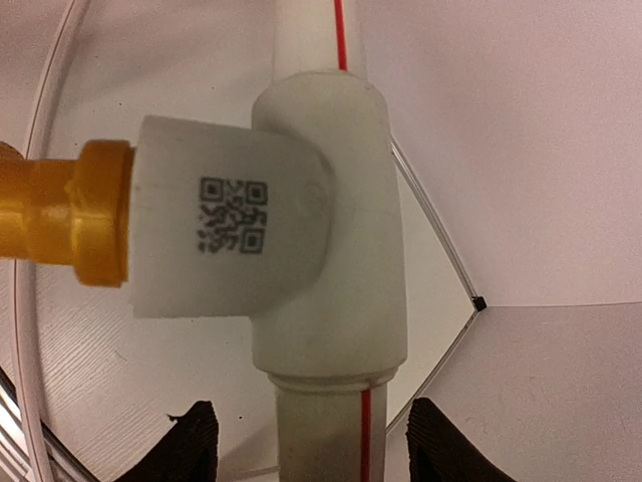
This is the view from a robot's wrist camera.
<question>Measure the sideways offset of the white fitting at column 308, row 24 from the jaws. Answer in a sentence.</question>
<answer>I'd say 4 millimetres left.</answer>
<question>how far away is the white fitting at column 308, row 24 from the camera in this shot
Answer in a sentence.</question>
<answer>The camera is 78 millimetres from the white fitting at column 308, row 24.</answer>
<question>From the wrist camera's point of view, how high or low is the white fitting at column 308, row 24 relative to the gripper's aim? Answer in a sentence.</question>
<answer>I'd say 103 millimetres up.</answer>
